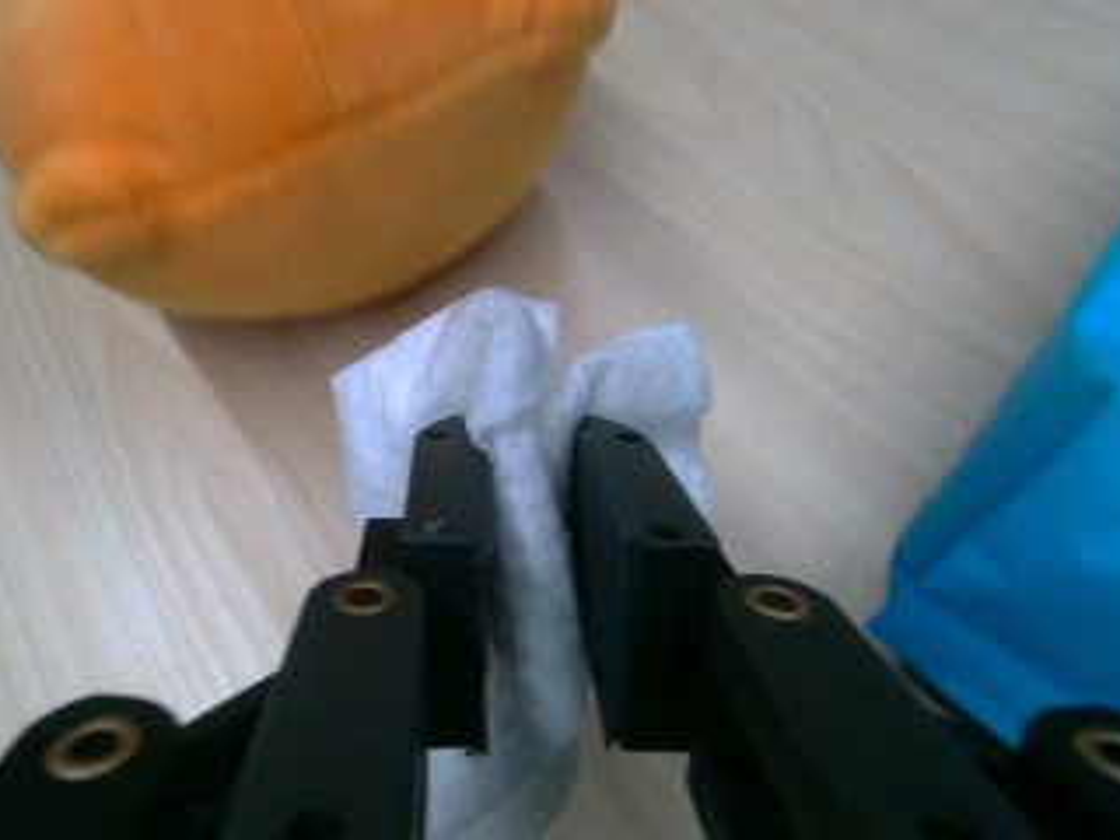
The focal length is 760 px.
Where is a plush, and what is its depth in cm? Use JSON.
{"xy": [264, 152], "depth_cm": 12.5}
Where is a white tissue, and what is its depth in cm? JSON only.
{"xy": [470, 362], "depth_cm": 9.5}
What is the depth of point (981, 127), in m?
0.199
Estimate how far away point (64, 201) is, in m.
0.120
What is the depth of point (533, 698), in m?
0.082
